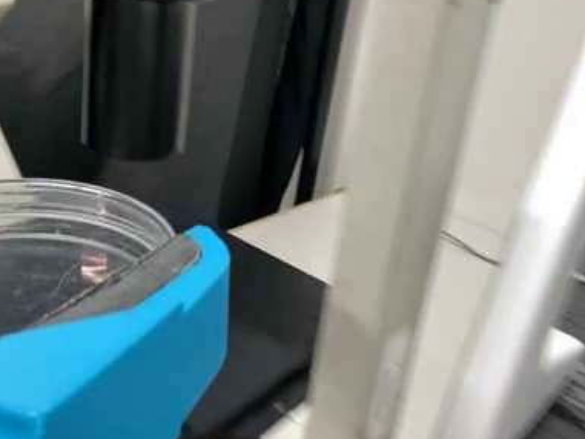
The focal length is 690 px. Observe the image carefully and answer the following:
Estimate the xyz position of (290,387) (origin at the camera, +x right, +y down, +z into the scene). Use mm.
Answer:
(-1, 78, 330)

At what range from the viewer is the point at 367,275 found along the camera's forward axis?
247mm

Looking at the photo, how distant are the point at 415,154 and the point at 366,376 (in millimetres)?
91

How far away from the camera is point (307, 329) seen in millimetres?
362

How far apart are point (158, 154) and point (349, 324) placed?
0.118 meters

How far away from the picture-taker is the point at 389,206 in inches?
9.08

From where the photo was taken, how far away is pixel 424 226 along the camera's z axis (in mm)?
248

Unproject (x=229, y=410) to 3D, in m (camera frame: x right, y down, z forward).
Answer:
(-0.027, 0.080, 0.298)

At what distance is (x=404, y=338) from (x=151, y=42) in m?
0.156

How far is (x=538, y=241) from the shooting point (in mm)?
270

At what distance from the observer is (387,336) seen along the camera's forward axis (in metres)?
0.257

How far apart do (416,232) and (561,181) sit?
66mm

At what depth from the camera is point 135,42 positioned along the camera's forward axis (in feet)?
0.915

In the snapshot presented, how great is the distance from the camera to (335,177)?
1235 millimetres

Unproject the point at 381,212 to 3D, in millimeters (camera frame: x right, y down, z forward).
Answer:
(30, -2, 233)

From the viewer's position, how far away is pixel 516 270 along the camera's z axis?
27.5 centimetres
